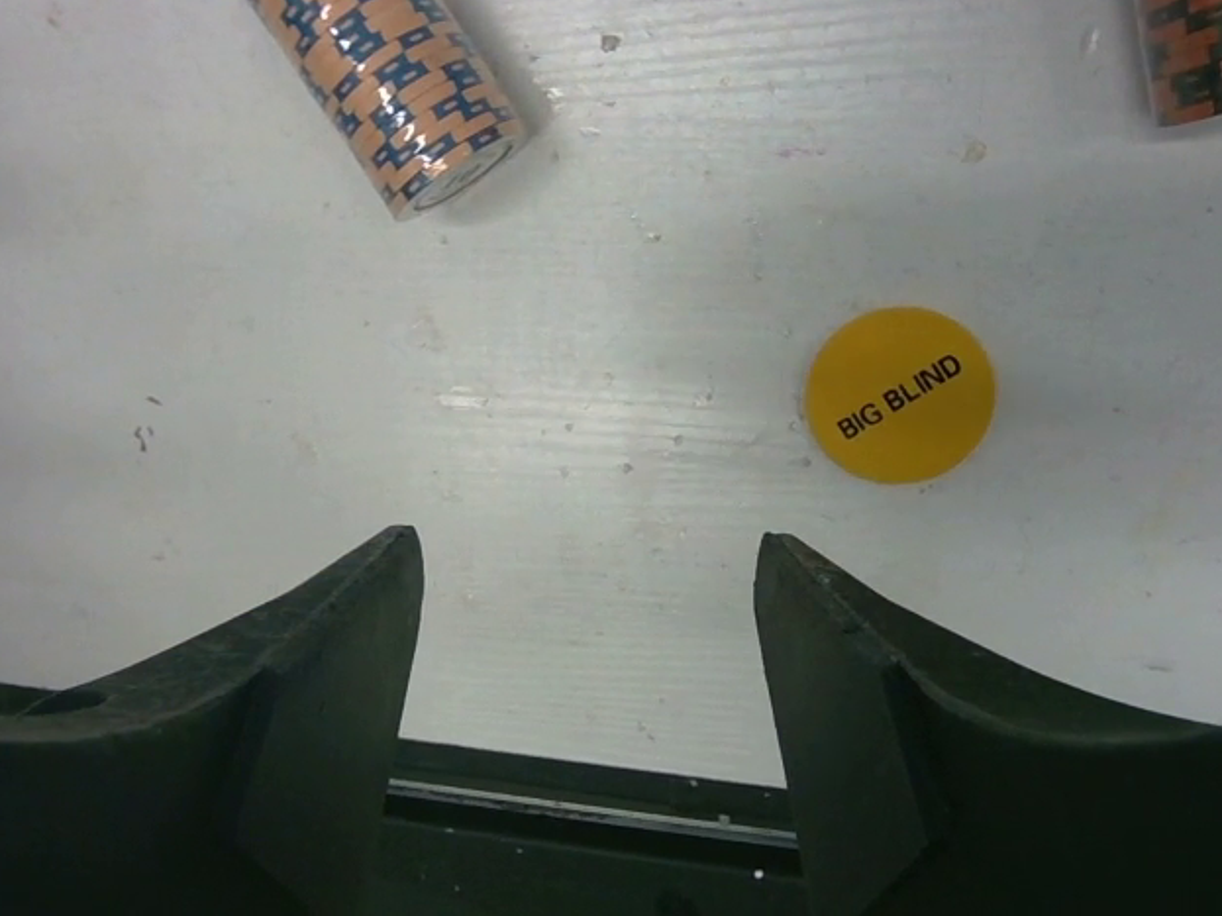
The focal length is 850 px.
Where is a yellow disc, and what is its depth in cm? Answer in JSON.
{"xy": [901, 381], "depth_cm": 22.4}
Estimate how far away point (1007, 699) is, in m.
0.076
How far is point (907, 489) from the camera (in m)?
0.235
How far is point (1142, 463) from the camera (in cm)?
21.9
